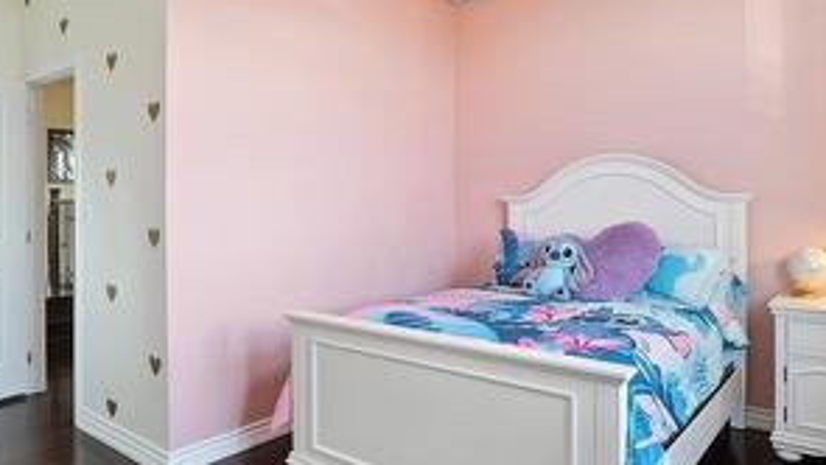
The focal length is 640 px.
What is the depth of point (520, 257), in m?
3.752
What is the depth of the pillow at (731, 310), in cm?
319.9
